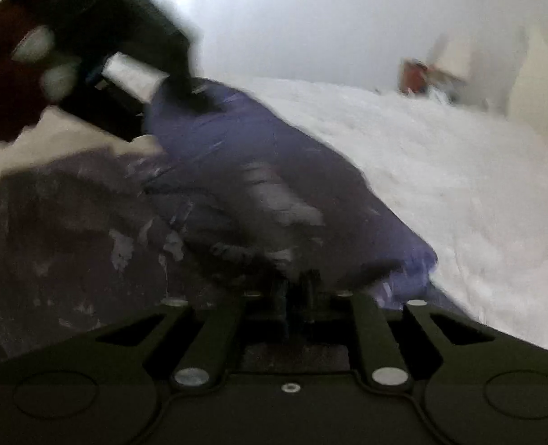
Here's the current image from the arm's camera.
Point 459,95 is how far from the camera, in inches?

Roughly 54 in

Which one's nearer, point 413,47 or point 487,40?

Point 487,40

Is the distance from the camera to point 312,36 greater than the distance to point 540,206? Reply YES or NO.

YES

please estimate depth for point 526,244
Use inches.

Roughly 13 in

